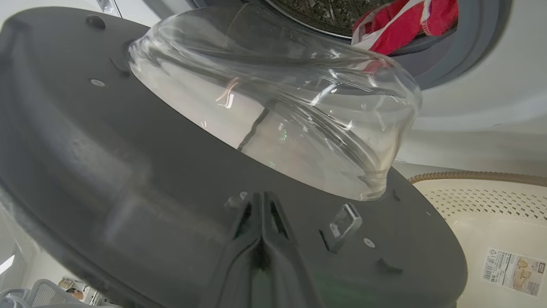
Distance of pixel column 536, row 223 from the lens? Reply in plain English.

Pixel column 536, row 223 appears at a camera distance of 0.423 meters.

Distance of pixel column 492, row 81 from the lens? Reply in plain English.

Pixel column 492, row 81 appears at a camera distance of 0.265 meters.

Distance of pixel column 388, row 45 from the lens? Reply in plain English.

Pixel column 388, row 45 appears at a camera distance of 0.388 meters.

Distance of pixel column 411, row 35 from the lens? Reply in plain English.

Pixel column 411, row 35 appears at a camera distance of 0.369 meters.

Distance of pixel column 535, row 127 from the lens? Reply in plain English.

Pixel column 535, row 127 appears at a camera distance of 0.297 meters.

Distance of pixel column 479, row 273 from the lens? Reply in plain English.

Pixel column 479, row 273 appears at a camera distance of 0.480 meters.

